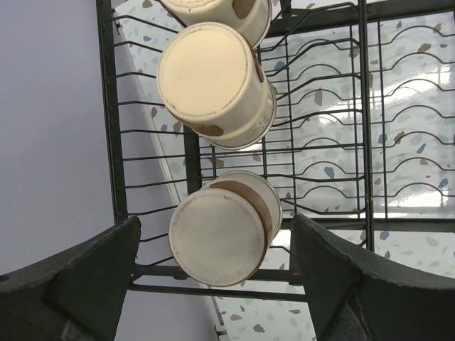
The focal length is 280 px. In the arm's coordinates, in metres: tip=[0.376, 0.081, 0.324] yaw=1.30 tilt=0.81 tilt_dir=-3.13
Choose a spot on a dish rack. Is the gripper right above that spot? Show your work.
Dish rack: at (285, 156)
Going straight down, the gripper lands at: (231, 208)
Gap right in the picture ≈ 0.012 m
Gap up in the picture ≈ 0.030 m
Picture right, in the arm's axes = (cos(yaw), sin(yaw)) = (cos(1.30), sin(1.30)) = (0.267, 0.964)
Picture up, in the arm's axes = (-sin(yaw), cos(yaw)) = (-0.964, 0.267)
Move = gap right * picture right + gap up * picture up = 0.012 * (0.267, 0.964) + 0.030 * (-0.964, 0.267) = (-0.026, 0.020) m
Goal = tip + move = (0.376, 0.081) + (-0.026, 0.020) = (0.350, 0.101) m
Length of the move = sqrt((-0.026)^2 + 0.020^2) = 0.033 m
Lined up (within 0.02 m)? 0.033 >= 0.02, so no
